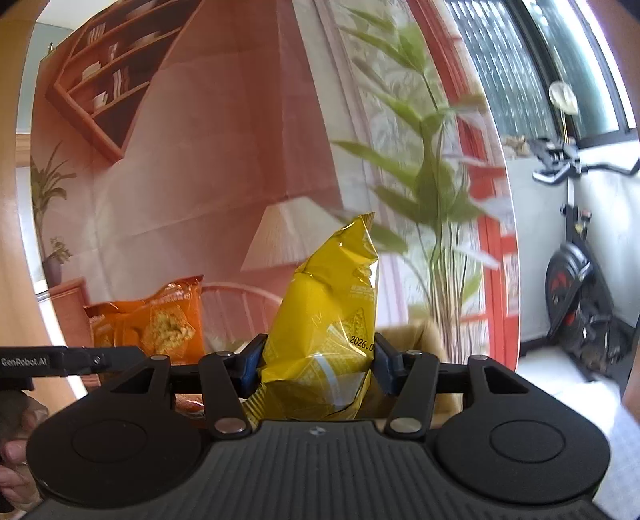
Query: i need the depth for the crinkled yellow snack bag @ x=332, y=320
a: 0.068 m
b: 0.124 m
Result: b: 0.124 m
Query: i need the depth for the tall green plant @ x=432, y=176
a: 0.128 m
b: 0.268 m
c: 0.560 m
Result: c: 0.560 m
Query: i need the depth for the point at x=435, y=162
a: 0.915 m
b: 1.509 m
c: 0.555 m
d: 0.337 m
Result: c: 0.555 m
Query: i need the depth for the point at x=388, y=370
a: 0.099 m
b: 0.144 m
c: 0.068 m
d: 0.046 m
Result: a: 0.099 m
Query: i need the depth for the point at x=570, y=235
a: 0.121 m
b: 0.954 m
c: 0.479 m
d: 0.241 m
Result: b: 0.954 m
Query: i need the depth for the point at x=311, y=234
a: 0.583 m
b: 1.259 m
Result: a: 0.583 m
Query: Depth reading at the point at x=320, y=280?
a: 0.141 m
b: 0.293 m
Result: a: 0.141 m
